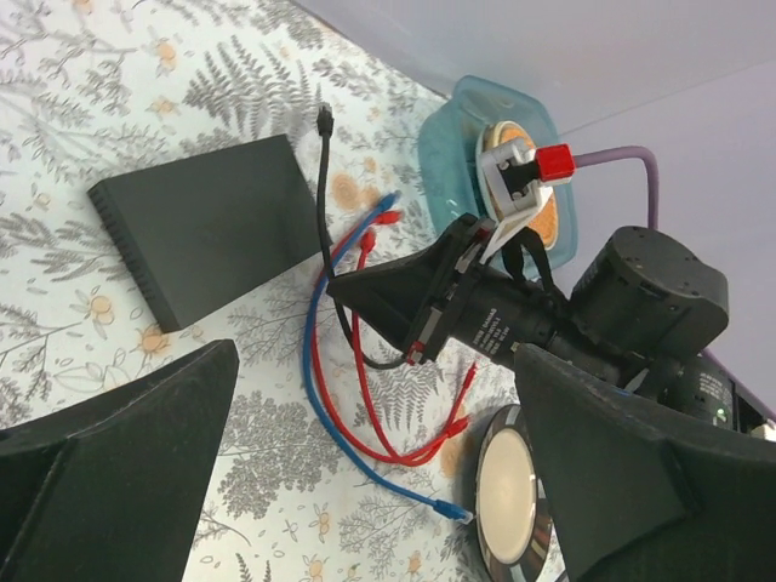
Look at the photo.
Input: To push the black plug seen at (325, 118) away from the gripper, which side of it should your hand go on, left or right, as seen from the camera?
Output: right
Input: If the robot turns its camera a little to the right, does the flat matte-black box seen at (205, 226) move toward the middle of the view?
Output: no
